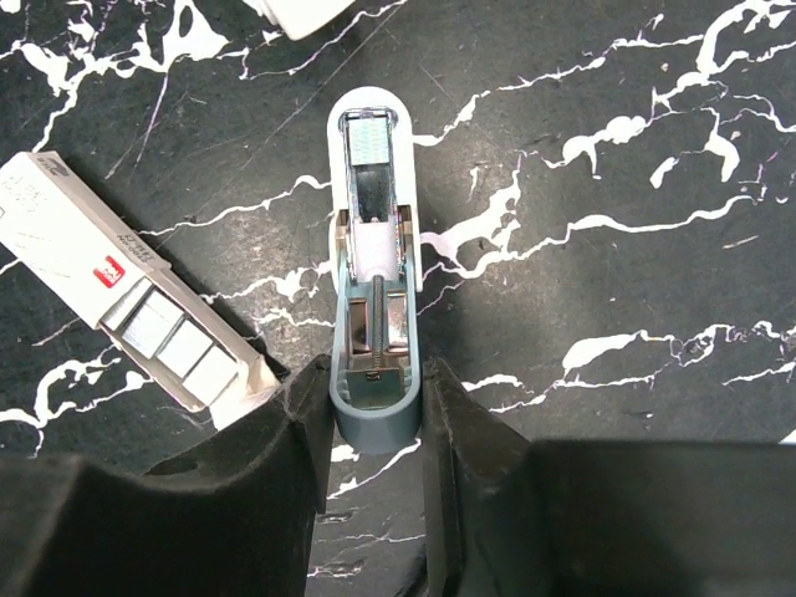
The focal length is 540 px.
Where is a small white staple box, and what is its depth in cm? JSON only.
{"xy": [42, 212], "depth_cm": 16.9}
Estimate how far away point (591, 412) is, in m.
0.19
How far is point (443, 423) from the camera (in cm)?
9.5
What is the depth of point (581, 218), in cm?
18.3
